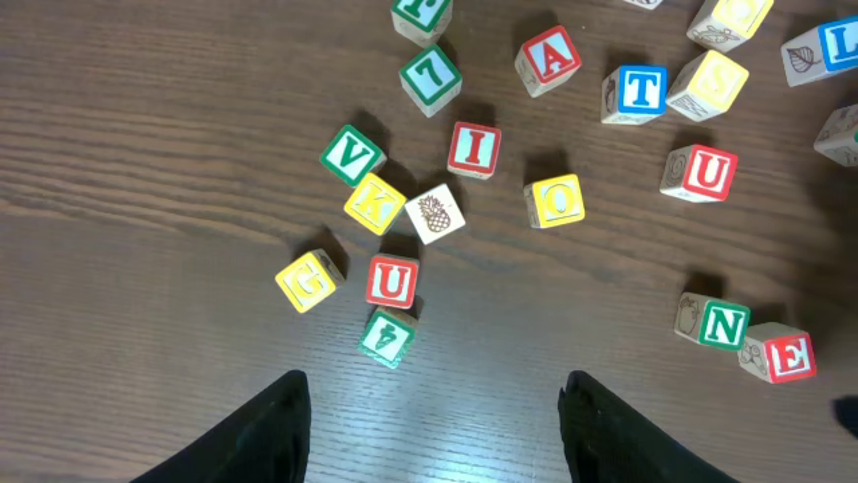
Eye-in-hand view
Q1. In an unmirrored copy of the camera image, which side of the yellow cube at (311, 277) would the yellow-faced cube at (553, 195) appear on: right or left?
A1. right

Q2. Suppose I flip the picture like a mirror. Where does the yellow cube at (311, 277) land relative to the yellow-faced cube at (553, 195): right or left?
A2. right

